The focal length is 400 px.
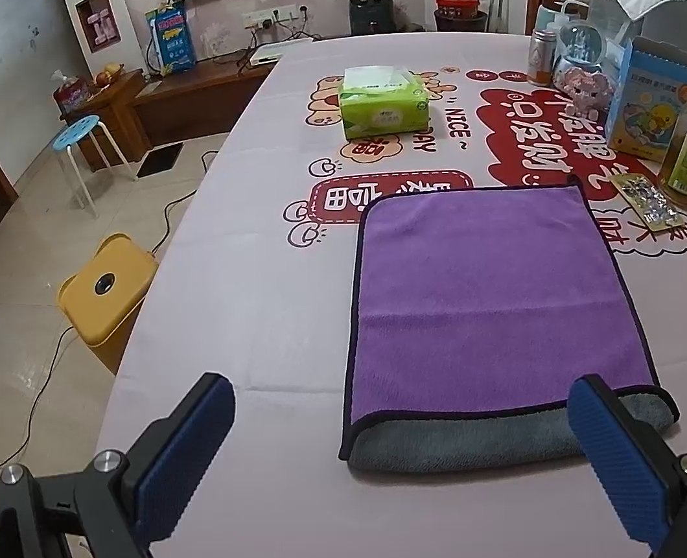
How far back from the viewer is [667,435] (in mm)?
254

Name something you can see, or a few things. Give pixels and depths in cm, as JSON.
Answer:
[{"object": "towel", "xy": [490, 293], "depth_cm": 38.6}, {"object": "yellow stool", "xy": [105, 290], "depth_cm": 93.2}, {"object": "tabletop", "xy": [244, 319], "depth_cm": 42.3}]

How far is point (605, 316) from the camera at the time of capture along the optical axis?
0.342m

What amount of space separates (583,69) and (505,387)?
1.985 ft

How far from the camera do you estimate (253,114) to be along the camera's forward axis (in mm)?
722

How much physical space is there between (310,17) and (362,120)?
1.897 metres

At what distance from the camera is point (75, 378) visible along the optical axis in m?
1.308

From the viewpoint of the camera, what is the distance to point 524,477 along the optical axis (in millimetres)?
272

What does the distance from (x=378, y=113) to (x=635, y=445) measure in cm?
57.7

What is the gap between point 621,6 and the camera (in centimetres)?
44.2

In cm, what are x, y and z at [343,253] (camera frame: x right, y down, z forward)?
(-0.1, -2.9, 45.7)

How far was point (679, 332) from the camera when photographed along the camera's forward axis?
0.311 m

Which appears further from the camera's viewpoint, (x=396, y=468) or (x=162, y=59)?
(x=162, y=59)

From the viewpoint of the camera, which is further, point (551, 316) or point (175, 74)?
point (175, 74)

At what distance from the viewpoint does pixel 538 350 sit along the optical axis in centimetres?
33.7

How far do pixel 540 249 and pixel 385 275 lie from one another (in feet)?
0.582

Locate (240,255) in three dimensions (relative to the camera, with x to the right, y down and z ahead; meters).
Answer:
(-0.127, -0.028, 0.482)

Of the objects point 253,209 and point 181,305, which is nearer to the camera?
point 181,305
